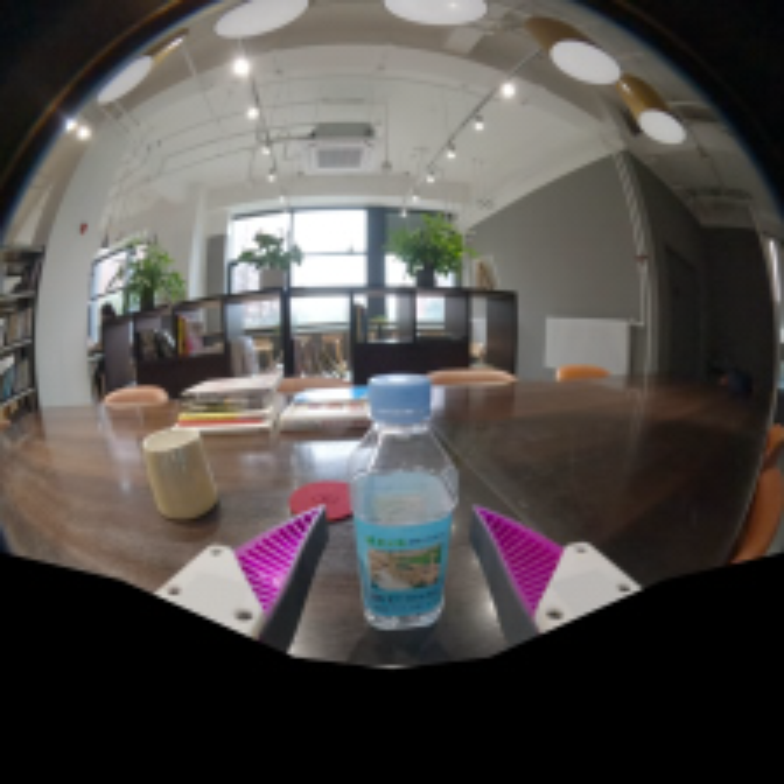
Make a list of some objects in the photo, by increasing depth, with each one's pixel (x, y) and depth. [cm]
- clear plastic water bottle: [404, 491]; 14.1 cm
- beige cup: [176, 463]; 26.3 cm
- red round coaster: [334, 495]; 35.2 cm
- book: [337, 411]; 62.7 cm
- orange chair: [292, 386]; 100.1 cm
- orange chair: [456, 376]; 109.0 cm
- orange chair: [579, 372]; 124.4 cm
- green potted plant: [271, 257]; 178.3 cm
- green potted plant: [428, 250]; 184.0 cm
- white air conditioner: [334, 148]; 268.6 cm
- whiteboard: [568, 341]; 343.5 cm

